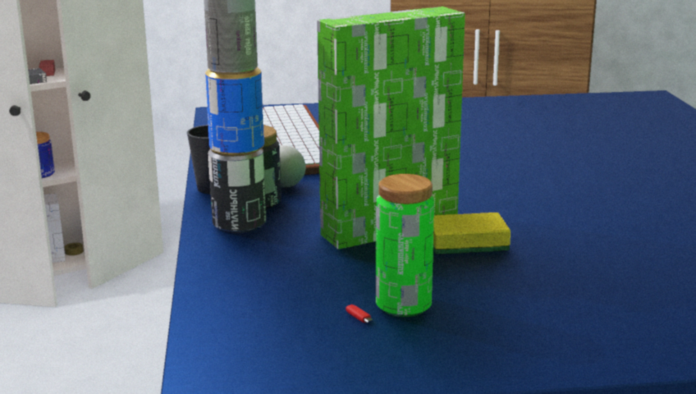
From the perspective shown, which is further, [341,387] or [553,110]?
[553,110]

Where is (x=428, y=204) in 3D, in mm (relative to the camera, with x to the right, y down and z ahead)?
(87, 9, 1072)

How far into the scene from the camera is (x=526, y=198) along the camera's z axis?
1459 mm

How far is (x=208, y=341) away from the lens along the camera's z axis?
1.064 meters

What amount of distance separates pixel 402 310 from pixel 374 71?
0.311m

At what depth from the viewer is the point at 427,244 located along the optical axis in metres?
1.087

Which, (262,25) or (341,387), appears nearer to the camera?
(341,387)

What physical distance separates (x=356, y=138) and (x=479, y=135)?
547 mm

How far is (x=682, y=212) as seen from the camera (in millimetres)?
1404

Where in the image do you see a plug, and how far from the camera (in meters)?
(359,313), 1.106 meters

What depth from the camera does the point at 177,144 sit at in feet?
12.918

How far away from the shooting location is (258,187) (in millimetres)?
1332

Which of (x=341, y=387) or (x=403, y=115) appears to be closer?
(x=341, y=387)

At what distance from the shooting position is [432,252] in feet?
3.619

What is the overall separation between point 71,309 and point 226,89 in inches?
59.98

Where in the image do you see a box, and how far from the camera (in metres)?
[386,112], 1.256 metres

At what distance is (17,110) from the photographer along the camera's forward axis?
2.401 m

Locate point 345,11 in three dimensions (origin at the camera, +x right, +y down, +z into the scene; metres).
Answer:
(-0.008, -0.710, 3.774)

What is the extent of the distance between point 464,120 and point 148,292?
122.5 cm
